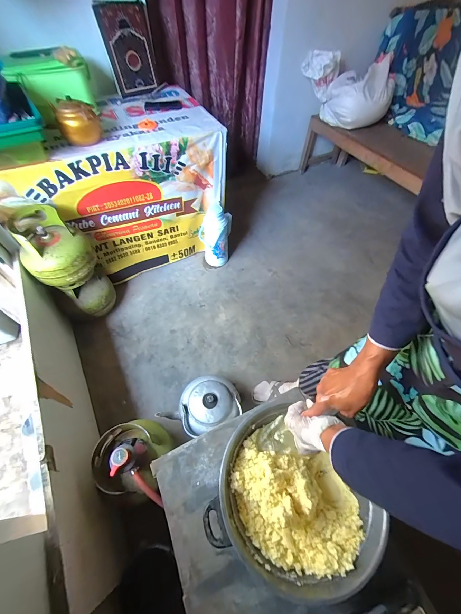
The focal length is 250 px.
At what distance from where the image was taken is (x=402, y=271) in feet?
1.072

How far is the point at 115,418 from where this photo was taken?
1001 millimetres

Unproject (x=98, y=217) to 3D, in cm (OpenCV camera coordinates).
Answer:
(-58.8, -40.0, 111.8)

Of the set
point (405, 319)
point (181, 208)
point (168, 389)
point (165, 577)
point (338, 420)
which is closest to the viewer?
point (405, 319)

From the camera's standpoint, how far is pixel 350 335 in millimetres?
1257

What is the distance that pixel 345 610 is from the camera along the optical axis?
17.90 inches

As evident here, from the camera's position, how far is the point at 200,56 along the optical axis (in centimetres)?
134.1

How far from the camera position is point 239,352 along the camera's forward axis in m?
1.192

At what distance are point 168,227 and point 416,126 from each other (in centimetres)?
160.9

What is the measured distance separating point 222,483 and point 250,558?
4.76 inches

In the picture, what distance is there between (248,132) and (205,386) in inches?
67.49

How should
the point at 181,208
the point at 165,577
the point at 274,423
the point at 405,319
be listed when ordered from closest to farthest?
the point at 405,319 → the point at 274,423 → the point at 165,577 → the point at 181,208

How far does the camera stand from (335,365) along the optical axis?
2.265ft

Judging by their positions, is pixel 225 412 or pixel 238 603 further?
pixel 225 412

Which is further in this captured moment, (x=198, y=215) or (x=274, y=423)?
(x=198, y=215)

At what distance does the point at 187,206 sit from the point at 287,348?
33.74 inches

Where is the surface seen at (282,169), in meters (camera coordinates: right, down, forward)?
(0.397, -1.050, 1.911)

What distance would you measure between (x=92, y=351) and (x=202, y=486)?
0.816 meters

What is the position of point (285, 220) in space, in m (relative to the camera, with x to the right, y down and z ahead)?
(0.380, -0.597, 1.728)

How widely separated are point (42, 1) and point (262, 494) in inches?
74.11

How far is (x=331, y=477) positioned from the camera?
57.4cm

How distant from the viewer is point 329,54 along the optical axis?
56.46 inches

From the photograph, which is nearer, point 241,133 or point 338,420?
point 338,420
